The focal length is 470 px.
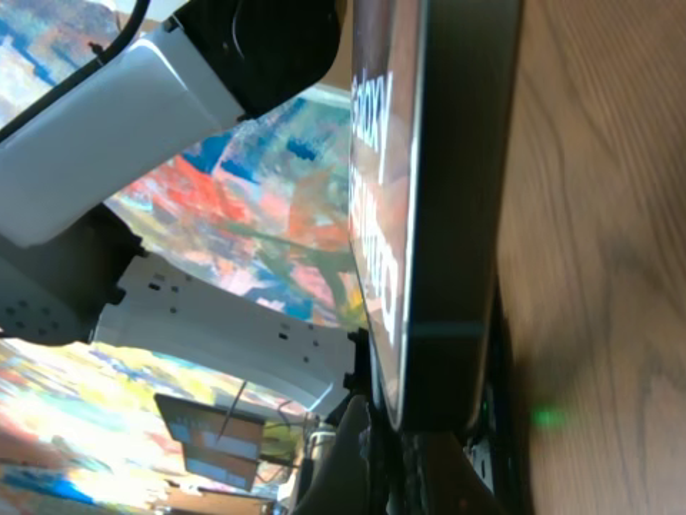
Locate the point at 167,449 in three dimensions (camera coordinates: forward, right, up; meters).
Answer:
(2.642, -0.964, -1.065)

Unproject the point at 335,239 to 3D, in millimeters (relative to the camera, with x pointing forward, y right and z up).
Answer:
(1127, -17, 43)

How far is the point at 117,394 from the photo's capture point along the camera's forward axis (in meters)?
2.12

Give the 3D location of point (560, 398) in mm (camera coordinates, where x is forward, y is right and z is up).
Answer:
(359, 175, -113)

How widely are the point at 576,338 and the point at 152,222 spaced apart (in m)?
1.05

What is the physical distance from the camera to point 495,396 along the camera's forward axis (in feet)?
1.41

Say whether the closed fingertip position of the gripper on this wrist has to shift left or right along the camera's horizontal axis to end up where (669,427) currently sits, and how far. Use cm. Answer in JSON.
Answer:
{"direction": "right", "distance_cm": 18.1}

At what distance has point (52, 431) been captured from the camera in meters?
2.63

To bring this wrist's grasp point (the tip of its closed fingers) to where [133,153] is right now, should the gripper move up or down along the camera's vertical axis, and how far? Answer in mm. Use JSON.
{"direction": "up", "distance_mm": 88}

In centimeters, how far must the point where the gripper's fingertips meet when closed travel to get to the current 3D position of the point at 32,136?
24.1

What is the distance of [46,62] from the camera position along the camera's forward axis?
2.878 feet

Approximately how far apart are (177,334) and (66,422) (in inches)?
104.10

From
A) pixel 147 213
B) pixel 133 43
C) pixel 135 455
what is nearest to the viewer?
pixel 133 43

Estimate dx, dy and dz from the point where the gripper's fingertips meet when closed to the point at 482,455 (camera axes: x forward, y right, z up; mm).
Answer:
(310, 118, -142)

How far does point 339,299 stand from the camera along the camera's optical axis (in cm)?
131.1

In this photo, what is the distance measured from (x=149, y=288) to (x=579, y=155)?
1.244 ft

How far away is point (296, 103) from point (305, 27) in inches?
27.12

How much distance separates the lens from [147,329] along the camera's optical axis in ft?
1.11

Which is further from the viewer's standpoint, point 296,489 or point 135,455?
point 135,455

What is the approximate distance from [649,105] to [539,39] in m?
0.28

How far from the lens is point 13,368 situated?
2.06 metres

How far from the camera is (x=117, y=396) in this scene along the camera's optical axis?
7.038ft

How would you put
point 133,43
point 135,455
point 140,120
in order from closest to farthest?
1. point 133,43
2. point 140,120
3. point 135,455

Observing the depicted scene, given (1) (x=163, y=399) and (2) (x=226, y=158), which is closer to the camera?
(2) (x=226, y=158)

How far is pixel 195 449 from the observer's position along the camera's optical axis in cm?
198.8

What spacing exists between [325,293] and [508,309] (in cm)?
85.1

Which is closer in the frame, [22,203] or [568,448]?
[22,203]
